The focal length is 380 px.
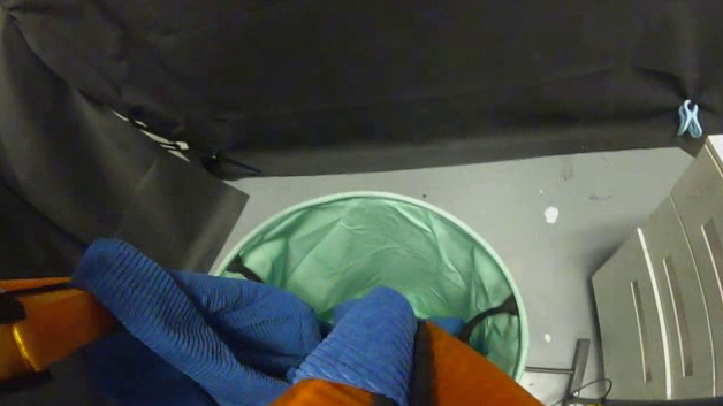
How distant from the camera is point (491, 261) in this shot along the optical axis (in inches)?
19.71

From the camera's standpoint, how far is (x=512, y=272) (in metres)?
1.06

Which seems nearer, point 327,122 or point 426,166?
point 327,122

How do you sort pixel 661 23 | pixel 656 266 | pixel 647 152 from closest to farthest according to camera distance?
pixel 656 266 < pixel 661 23 < pixel 647 152

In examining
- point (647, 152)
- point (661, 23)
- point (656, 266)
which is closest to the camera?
point (656, 266)

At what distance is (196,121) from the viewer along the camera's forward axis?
3.293 feet

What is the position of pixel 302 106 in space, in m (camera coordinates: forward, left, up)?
(0.964, 0.165, 0.294)

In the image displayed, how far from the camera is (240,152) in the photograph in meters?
1.20

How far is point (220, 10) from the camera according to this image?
2.130 ft

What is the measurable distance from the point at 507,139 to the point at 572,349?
794mm

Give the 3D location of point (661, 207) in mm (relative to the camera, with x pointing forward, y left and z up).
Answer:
(473, -499, -20)

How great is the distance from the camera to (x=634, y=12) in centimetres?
60.7

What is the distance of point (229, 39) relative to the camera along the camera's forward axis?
28.66 inches

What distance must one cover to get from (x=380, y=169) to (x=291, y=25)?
2.414 feet

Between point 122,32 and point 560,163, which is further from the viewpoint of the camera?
point 560,163

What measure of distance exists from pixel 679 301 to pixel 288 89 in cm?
99.4

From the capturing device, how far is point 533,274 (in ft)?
3.38

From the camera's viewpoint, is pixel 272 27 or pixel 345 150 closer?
pixel 272 27

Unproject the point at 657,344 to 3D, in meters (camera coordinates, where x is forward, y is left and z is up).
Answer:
(0.460, -0.519, -0.308)

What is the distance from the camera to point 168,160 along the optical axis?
1.03 metres

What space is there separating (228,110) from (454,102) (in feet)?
2.08

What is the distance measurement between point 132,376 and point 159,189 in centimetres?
102.7

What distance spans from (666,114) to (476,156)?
0.74 meters
